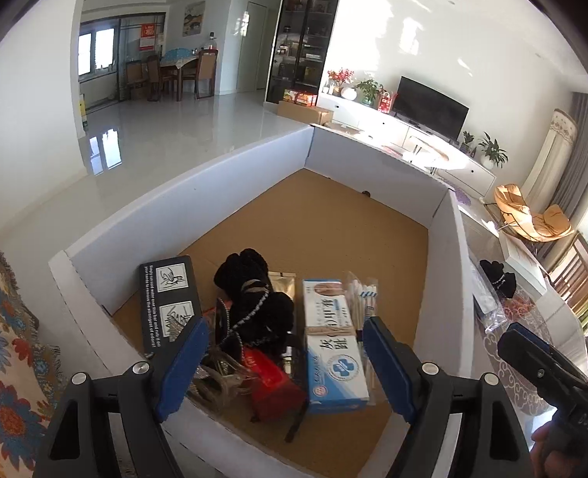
What's the distance to the spot at (260, 230) from the camera position, in cm? Return JSON.
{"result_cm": 32.8}
Tell me: the spot at (428, 158) or the spot at (378, 356), which is nearer the camera? Return JSON.
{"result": "spot at (378, 356)"}
Give an estimate of the distance between the spot at (406, 284) and the spot at (180, 324). Give it in cm. Return JSON.
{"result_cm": 28.3}
What's the spatial distance between the spot at (378, 356) and the spot at (437, 164), in cm? Return JSON.
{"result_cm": 295.2}
Give an estimate of the distance between the spot at (260, 230) and the spot at (309, 299). Give it in cm. Return JSON.
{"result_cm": 15.2}
What's the range from the camera to the spot at (406, 284), in cm? Return JSON.
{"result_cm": 30.2}
Depth reading at the spot at (180, 324), in cm? Return JSON.
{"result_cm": 16.6}
